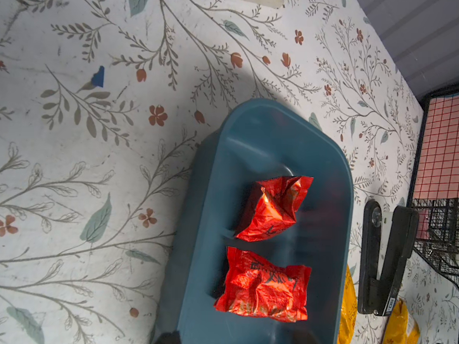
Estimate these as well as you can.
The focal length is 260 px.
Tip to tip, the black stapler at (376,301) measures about 6 in.
